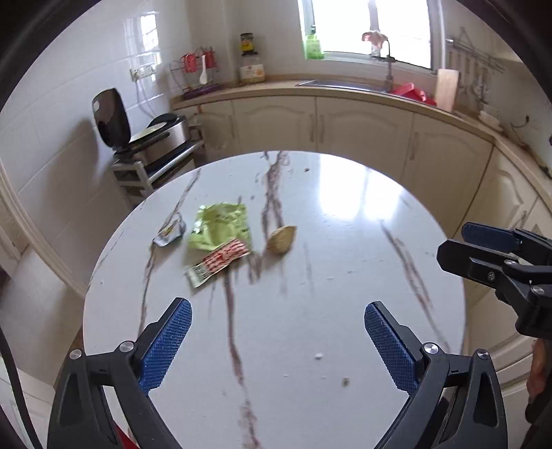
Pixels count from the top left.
Operator: Check: point [357, 241] nearer than 16 cm to camera? Return a boolean.
Robot: false
Operator: Which has the lower depth value, the spot @ [251, 65] or the round white counter @ [345, 276]?
Robot: the round white counter
Operator: I need the actual distance from the spot @ [251, 65] to the dark appliance @ [151, 131], not the on-screen one.
Robot: 83.7 cm
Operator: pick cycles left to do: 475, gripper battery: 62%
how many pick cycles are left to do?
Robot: 475 pick cycles
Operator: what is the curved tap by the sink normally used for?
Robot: it's used for running water to wash dishes or hands.
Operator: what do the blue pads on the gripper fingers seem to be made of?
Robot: rubber or soft plastic
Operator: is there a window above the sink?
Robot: yes, there is
Operator: Tell me how far into the scene the dark appliance @ [151, 131] sits, measured from the camera.
Robot: 75.6 cm
